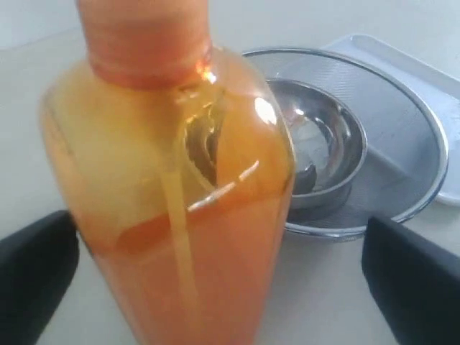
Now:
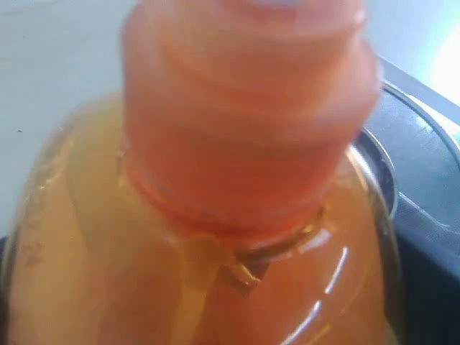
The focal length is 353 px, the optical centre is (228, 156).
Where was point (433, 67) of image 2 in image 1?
[455, 56]
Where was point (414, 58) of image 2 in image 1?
[435, 49]
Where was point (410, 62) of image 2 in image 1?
[431, 52]
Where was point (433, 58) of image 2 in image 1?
[456, 48]
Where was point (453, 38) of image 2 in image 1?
out of view
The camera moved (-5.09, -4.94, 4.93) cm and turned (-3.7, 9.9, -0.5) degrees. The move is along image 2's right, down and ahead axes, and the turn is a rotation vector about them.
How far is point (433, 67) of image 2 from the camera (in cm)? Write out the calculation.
In image 1: (455, 56)
Lens distortion: small
Without the rotation = (455, 56) rotated by (3.7, -9.9, 0.5) degrees = (381, 43)
Disparity in x = 381 - 433 = -52 px
Pixels from centre = 381 - 228 = 153 px
Depth = (focal length × move right - pixels from centre × move ahead) / disparity = (353 × (-5.09) - 153 × 4.93) / (-52) = (-1796.77 - 754.29) / (-52) = -2551.06 / (-52) = 49.1 cm
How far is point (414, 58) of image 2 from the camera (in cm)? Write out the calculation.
In image 1: (435, 49)
Lens distortion: small
Without the rotation = (435, 49) rotated by (3.7, -9.9, 0.5) degrees = (364, 35)
Disparity in x = 364 - 414 = -50 px
Pixels from centre = 364 - 228 = 136 px
Depth = (focal length × move right - pixels from centre × move ahead) / disparity = (353 × (-5.09) - 136 × 4.93) / (-50) = (-1796.77 - 670.48) / (-50) = -2467.25 / (-50) = 49.3 cm
